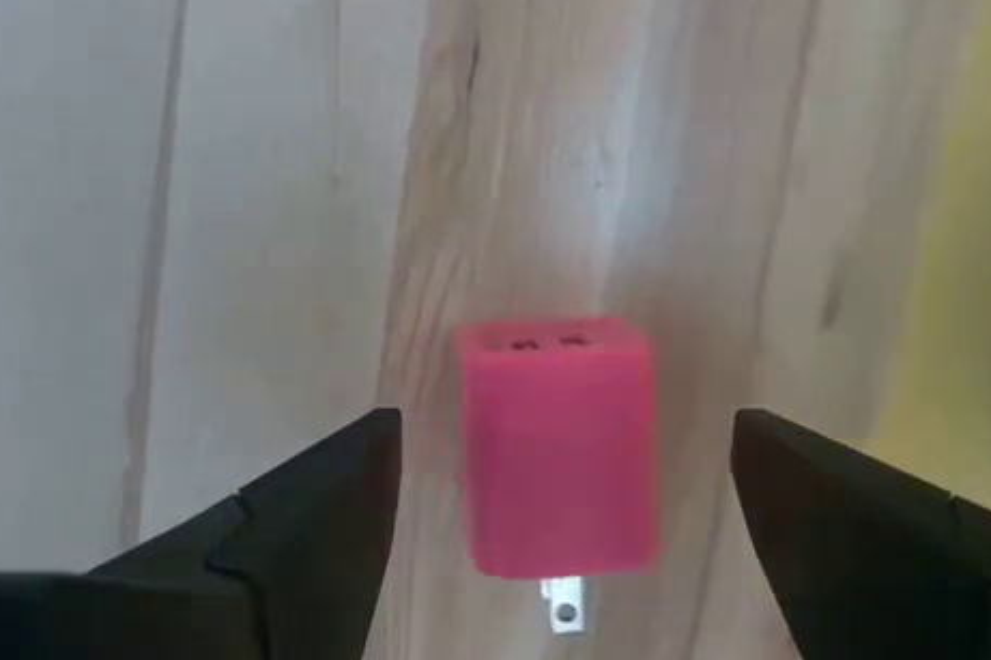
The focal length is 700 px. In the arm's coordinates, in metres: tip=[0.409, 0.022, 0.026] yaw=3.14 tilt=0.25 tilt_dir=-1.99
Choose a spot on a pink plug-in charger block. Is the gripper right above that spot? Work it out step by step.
Pink plug-in charger block: at (559, 452)
Going straight down, the gripper lands at: (566, 426)
Error right in the image ≈ -0.001 m
Error up in the image ≈ -0.005 m
Image right, in the arm's axes = (cos(yaw), sin(yaw)) = (cos(3.14), sin(3.14)) = (-1.000, 0.002)
Image up, in the arm's axes = (-sin(yaw), cos(yaw)) = (-0.002, -1.000)
Move = error right × image right + error up × image up = -0.001 × (-1.000, 0.002) + (-0.005) × (-0.002, -1.000) = (0.001, 0.005) m
New position = tip + move = (0.409, 0.022) + (0.001, 0.005) = (0.410, 0.027) m
Length of the move = √(0.001² + 0.005²) = 0.005 m
Lined up (within 0.02 m)? 0.005 < 0.02, so yes
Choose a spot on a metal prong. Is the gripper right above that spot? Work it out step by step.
Metal prong: at (566, 611)
Going straight down, the gripper lands at: (566, 426)
Error right in the image ≈ 0.006 m
Error up in the image ≈ -0.051 m
Image right, in the arm's axes = (cos(yaw), sin(yaw)) = (cos(3.14), sin(3.14)) = (-1.000, 0.002)
Image up, in the arm's axes = (-sin(yaw), cos(yaw)) = (-0.002, -1.000)
Move = error right × image right + error up × image up = 0.006 × (-1.000, 0.002) + (-0.051) × (-0.002, -1.000) = (-0.006, 0.051) m
New position = tip + move = (0.409, 0.022) + (-0.006, 0.051) = (0.403, 0.073) m
Length of the move = √((-0.006)² + 0.051²) = 0.051 m
Lined up (within 0.02 m)? 0.051 ≥ 0.02, so no
